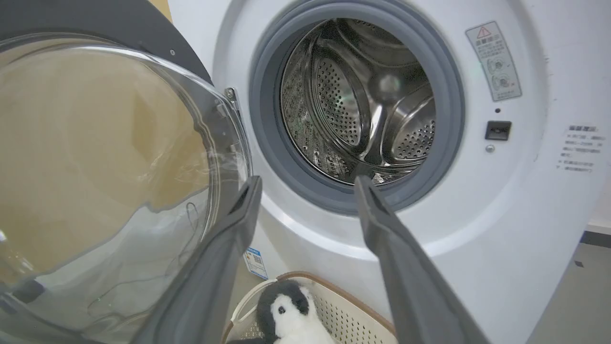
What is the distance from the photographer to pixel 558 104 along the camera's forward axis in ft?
0.669

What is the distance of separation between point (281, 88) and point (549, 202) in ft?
1.371

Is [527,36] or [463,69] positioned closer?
[527,36]

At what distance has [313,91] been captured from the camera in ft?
2.483

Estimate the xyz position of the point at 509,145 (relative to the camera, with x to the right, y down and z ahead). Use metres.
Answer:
(0.229, -0.028, 0.253)

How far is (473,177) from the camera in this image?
28.9 centimetres

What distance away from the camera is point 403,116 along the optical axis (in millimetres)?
644

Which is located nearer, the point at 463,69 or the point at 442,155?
the point at 463,69

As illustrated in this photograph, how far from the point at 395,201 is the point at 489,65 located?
206 mm

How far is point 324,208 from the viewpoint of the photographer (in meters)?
0.449

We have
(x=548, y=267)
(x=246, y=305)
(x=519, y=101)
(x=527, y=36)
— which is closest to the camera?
(x=527, y=36)

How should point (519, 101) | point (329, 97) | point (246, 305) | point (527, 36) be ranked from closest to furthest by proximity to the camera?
point (527, 36) < point (519, 101) < point (246, 305) < point (329, 97)

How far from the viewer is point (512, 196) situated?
26.2 centimetres

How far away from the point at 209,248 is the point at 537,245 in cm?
36.8

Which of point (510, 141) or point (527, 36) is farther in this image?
point (510, 141)

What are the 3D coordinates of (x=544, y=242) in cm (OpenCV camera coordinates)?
(28.1, 8.4, 25.9)

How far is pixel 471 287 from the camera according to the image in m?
0.335

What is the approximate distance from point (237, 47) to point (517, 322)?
0.606 metres

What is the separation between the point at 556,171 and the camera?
8.90 inches

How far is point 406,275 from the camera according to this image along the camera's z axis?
0.066 metres

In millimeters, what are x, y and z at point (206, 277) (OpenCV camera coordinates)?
(-27, 30, 65)

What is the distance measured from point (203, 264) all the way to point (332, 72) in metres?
0.726

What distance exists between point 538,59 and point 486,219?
18.9 centimetres
